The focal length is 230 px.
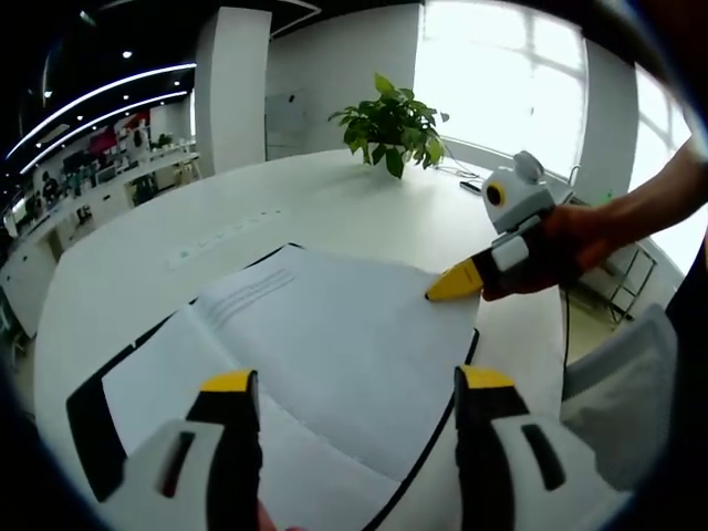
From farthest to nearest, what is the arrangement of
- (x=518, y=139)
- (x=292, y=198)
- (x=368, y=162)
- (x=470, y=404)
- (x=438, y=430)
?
(x=518, y=139), (x=368, y=162), (x=292, y=198), (x=438, y=430), (x=470, y=404)

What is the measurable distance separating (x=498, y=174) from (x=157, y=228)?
2.255 ft

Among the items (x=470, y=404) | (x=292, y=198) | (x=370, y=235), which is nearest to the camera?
(x=470, y=404)

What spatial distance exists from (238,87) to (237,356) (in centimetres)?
288.0

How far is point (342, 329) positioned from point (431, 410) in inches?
4.89

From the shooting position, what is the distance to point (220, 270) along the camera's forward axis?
316 millimetres

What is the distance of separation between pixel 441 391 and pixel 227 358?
20.8 centimetres

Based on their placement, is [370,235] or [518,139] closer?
[370,235]

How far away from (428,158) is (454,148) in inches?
59.88

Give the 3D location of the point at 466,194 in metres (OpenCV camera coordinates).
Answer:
(0.395, -0.257, 0.747)

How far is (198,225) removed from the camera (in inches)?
17.17

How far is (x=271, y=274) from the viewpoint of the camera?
1.001 ft

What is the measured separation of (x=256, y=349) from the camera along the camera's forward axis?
0.682ft

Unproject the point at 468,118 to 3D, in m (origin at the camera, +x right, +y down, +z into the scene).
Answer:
(1.079, -1.413, 1.733)

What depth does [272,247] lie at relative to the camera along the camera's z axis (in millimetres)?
376

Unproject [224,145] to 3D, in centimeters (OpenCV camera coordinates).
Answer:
(-150.2, -135.8, 207.4)

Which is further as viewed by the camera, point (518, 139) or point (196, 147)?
point (196, 147)

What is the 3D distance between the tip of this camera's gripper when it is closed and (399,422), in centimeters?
9.0

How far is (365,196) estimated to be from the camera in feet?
1.992

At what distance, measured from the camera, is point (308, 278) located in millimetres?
306

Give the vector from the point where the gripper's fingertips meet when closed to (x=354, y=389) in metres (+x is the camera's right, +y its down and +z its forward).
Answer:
(-0.005, 0.051, 0.068)

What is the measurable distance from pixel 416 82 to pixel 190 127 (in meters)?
5.842

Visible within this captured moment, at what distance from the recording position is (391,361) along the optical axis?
208 millimetres

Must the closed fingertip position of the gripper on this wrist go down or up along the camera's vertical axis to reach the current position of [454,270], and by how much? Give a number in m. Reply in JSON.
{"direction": "up", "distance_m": 0.054}

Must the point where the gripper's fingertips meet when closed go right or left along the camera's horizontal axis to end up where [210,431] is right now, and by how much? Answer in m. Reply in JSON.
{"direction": "left", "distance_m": 0.051}

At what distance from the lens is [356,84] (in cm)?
205.1
